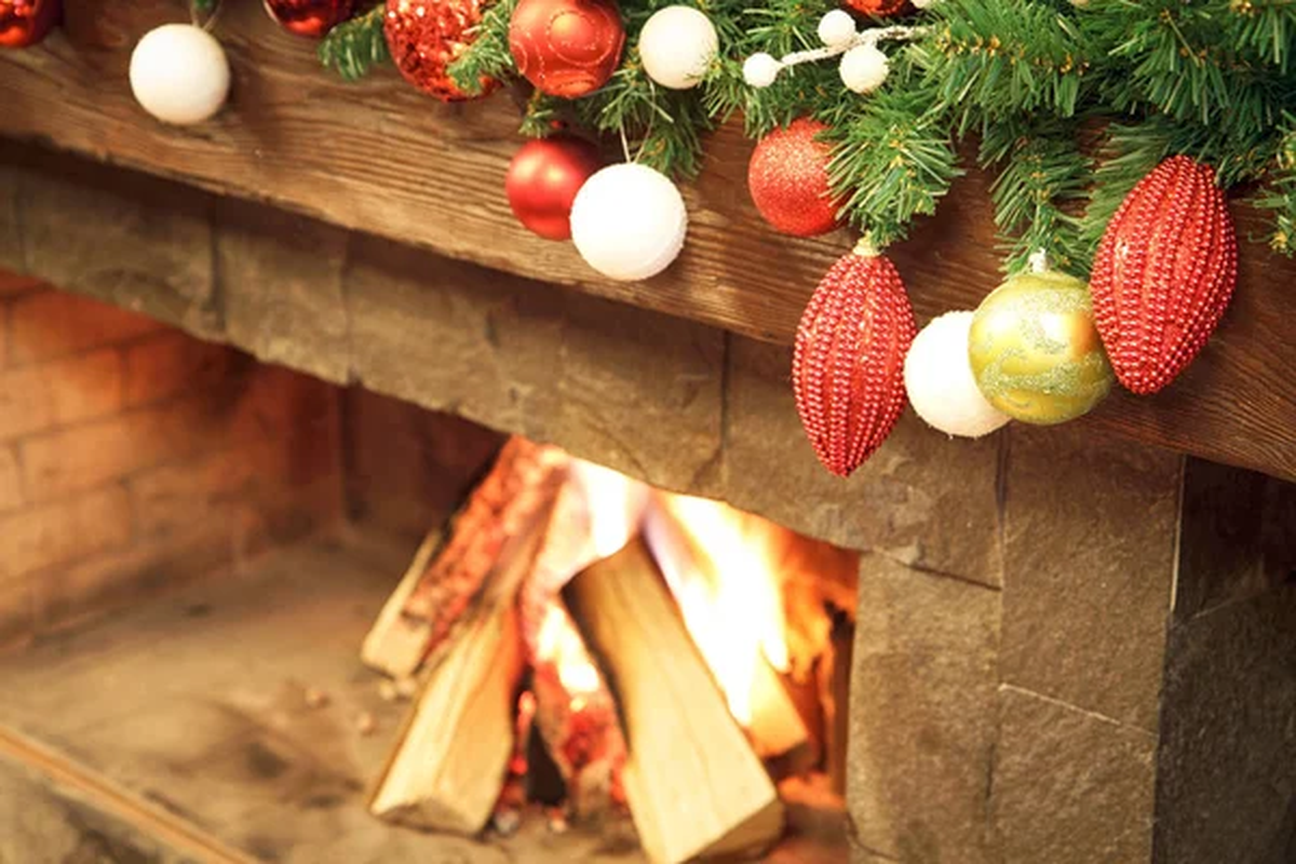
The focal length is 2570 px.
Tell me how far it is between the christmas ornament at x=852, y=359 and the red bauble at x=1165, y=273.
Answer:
19.0 centimetres.
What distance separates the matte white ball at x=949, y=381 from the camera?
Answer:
137.6 centimetres.
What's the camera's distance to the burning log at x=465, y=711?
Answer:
228.5 centimetres.
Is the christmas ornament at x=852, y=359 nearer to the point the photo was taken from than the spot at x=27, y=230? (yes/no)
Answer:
Yes.
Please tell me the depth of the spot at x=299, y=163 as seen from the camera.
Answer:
187.6 centimetres.
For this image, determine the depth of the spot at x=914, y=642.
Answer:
176.3 centimetres.
